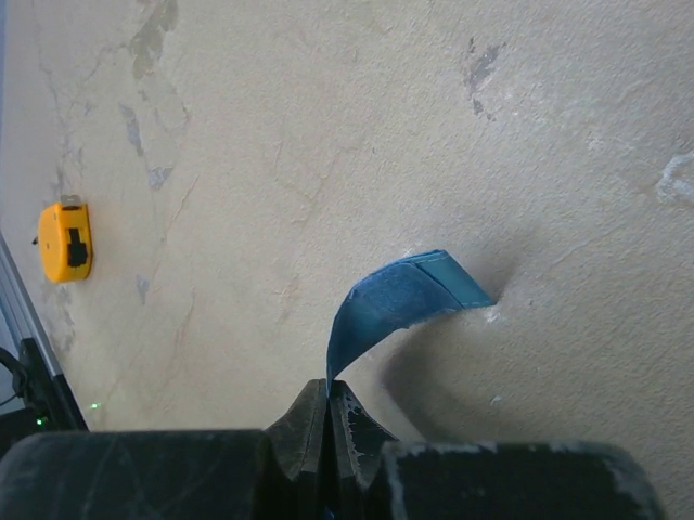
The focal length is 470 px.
> Which object lies further away from the lens, the spot at pixel (608, 34) or the spot at pixel (154, 302)?
The spot at pixel (154, 302)
> Which object lies further away from the lens, the spot at pixel (170, 390) or the spot at pixel (349, 106)?
The spot at pixel (170, 390)
> Which object lies further away from the lens, the spot at pixel (222, 284) or the spot at pixel (528, 120)?
The spot at pixel (222, 284)
> What depth does the camera see the spot at pixel (349, 379) at in centimeters? Round it. Say it as you would aloud.
Seventeen centimetres
